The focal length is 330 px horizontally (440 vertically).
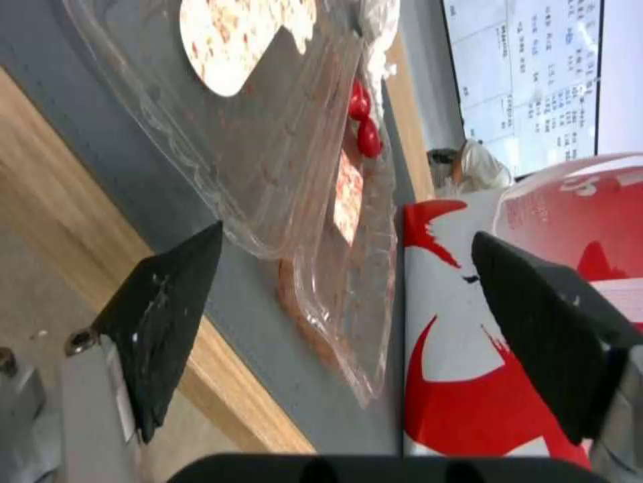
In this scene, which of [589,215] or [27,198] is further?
[589,215]

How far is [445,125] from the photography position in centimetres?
332.0

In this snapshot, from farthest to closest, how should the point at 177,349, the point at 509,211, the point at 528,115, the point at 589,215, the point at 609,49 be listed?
the point at 528,115 → the point at 609,49 → the point at 509,211 → the point at 589,215 → the point at 177,349

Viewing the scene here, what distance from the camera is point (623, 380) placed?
0.069 metres

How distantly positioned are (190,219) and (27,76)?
0.181ft

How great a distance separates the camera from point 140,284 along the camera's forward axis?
8.3 centimetres

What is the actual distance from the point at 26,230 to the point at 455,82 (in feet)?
10.965

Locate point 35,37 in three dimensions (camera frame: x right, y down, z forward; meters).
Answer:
(-0.075, -0.040, 0.086)

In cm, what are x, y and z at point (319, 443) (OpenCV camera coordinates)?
(0.0, 8.9, 19.0)

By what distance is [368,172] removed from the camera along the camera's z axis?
275 mm

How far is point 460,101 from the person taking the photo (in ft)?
9.943

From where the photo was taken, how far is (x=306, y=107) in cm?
21.6

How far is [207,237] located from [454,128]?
360.6cm

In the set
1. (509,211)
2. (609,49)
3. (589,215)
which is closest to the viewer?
(589,215)

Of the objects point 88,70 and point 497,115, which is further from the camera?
point 497,115

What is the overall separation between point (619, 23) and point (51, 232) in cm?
302.2

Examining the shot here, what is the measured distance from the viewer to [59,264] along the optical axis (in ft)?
0.308

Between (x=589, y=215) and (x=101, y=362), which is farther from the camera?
(x=589, y=215)

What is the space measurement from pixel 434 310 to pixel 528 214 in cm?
11.4

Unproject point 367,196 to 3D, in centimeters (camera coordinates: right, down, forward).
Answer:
(3.9, -2.7, 26.4)

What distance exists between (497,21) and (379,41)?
2.877 meters

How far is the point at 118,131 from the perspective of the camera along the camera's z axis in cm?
10.4

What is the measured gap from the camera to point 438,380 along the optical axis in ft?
1.004
